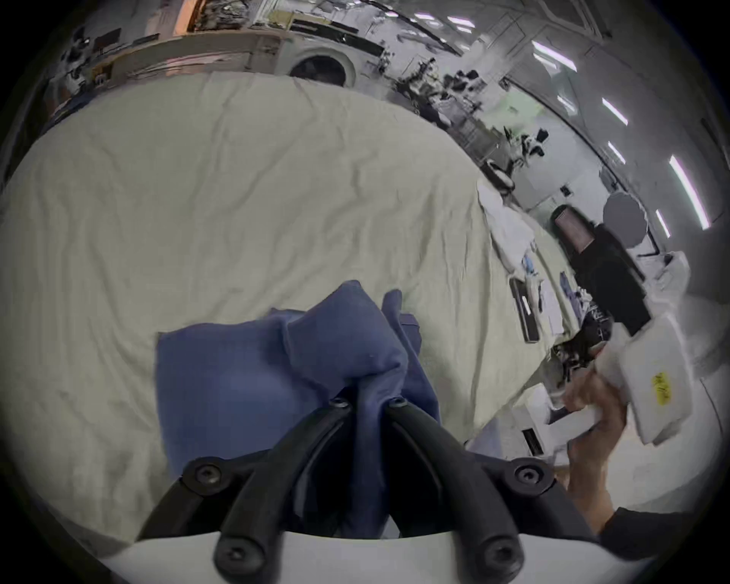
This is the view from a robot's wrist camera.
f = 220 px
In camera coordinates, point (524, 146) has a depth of 235.2 centimetres.
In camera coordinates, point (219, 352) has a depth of 14.7 centimetres.
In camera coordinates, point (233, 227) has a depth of 20.4 centimetres.
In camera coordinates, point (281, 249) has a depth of 22.4 centimetres.
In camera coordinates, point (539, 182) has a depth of 306.4 centimetres.
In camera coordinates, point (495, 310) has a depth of 37.1 centimetres.
